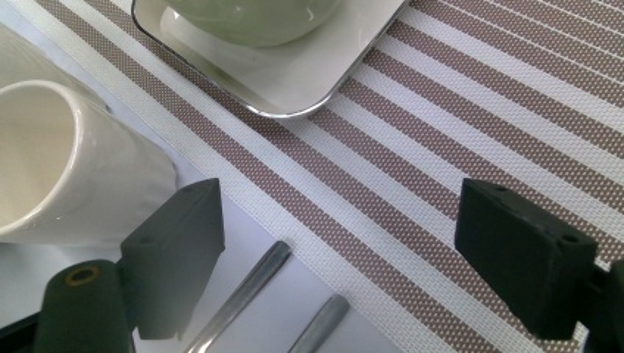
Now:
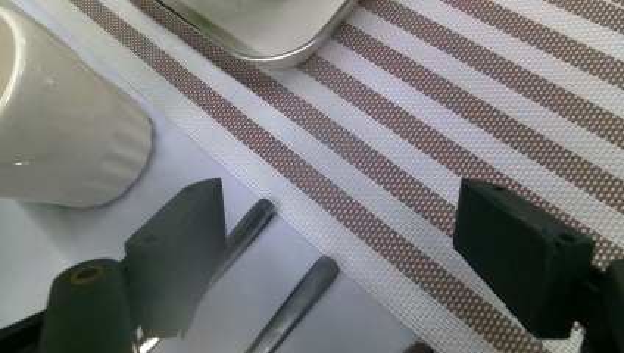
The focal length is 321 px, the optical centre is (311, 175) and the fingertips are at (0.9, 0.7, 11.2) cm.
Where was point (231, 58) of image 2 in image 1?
[247, 110]
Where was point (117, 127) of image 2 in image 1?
[150, 179]
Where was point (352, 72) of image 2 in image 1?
[357, 124]
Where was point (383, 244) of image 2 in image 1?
[387, 283]
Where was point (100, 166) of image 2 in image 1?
[135, 215]
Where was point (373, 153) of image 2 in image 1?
[378, 199]
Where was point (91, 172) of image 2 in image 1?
[127, 220]
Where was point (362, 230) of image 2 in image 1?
[369, 269]
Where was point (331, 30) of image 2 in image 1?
[338, 86]
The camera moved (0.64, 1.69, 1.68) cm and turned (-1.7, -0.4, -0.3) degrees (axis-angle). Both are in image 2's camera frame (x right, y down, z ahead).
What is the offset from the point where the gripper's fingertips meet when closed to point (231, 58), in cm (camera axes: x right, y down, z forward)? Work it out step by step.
Match in image 1: (247, 110)
Lens distortion: small
Corrected for the turn = (247, 110) rotated by (1.7, 0.4, 0.3) degrees = (249, 100)
Disparity in y = 100 - 58 = 42 px
Pixels from centre = 100 - 175 = -75 px
Depth = (focal length * move down - pixels from centre * move ahead) / disparity = (321 * 1.69 - (-75) * 1.68) / 42 = (542.49 - (-126)) / 42 = 668.49 / 42 = 15.9 cm
Right of the camera = (x - centre x) * depth / focal length = (231 - 311) * 15.9 / 321 = -4.0 cm
Down from the camera = (y - centre y) * depth / focal length = (58 - 175) * 15.9 / 321 = -5.8 cm
From the fingertips = (right, down, depth) - fingertips = (-4.0, -5.8, 15.9) - (0.9, 0.7, 11.2) = (-4.9, -6.5, 4.7) cm
Between the fingers? no
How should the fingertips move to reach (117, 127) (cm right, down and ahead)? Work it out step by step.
Match in image 1: (150, 179)
Lens distortion: small
Corrected for the turn = (150, 179) rotated by (1.7, 0.4, 0.3) degrees = (153, 169)
Disparity in y = 169 - 127 = 42 px
Pixels from centre = 169 - 175 = -6 px
Depth = (focal length * move down - pixels from centre * move ahead) / disparity = (321 * 1.69 - (-6) * 1.68) / 42 = (542.49 - (-10.08)) / 42 = 552.57 / 42 = 13.2 cm
Right of the camera = (x - centre x) * depth / focal length = (117 - 311) * 13.2 / 321 = -8.0 cm
Down from the camera = (y - centre y) * depth / focal length = (127 - 175) * 13.2 / 321 = -2.0 cm
From the fingertips = (right, down, depth) - fingertips = (-8.0, -2.0, 13.2) - (0.9, 0.7, 11.2) = (-8.9, -2.7, 2.0) cm
Between the fingers? no
